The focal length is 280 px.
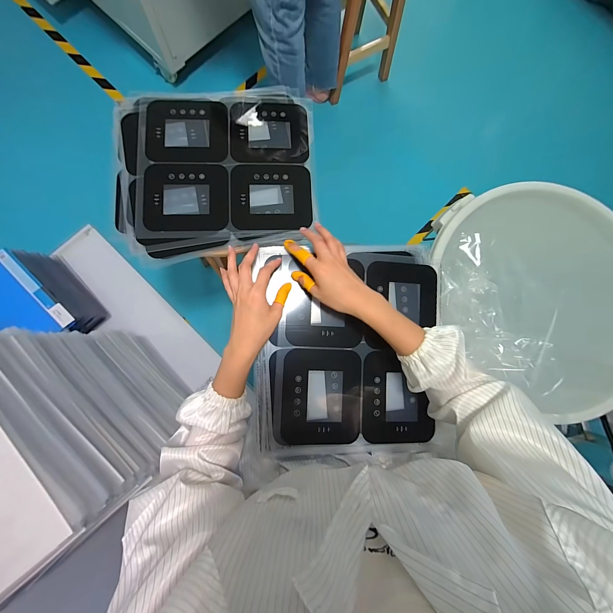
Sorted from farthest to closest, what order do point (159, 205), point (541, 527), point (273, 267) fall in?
point (159, 205) > point (273, 267) > point (541, 527)

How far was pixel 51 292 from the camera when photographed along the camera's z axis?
3.065 feet

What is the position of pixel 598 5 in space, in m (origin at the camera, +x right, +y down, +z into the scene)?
(1.413, -1.458, 1.356)

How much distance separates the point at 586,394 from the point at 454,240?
1.511 feet

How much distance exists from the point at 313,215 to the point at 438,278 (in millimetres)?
251

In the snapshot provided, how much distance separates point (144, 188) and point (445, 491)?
626 mm

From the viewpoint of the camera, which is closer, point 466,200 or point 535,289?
point 466,200

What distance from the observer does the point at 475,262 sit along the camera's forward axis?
2.520 ft

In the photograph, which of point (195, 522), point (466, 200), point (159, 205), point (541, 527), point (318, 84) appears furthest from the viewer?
point (318, 84)

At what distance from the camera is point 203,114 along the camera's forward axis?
53.0 cm

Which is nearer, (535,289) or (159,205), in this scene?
(159,205)

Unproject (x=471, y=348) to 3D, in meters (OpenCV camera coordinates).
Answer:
(0.416, 0.106, 0.705)

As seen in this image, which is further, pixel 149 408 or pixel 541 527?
pixel 149 408

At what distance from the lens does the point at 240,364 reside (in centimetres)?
39.0

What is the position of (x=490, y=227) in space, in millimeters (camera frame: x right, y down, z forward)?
(564, -241, 857)

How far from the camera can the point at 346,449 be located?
0.456m

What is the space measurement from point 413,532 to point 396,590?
5.2cm

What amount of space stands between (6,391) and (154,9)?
1.231 metres

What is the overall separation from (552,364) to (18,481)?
1012 mm

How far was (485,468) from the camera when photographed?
30.7 cm

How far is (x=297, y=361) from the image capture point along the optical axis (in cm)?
44.3

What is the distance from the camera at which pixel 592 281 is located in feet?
2.098

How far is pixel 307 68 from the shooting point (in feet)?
3.610
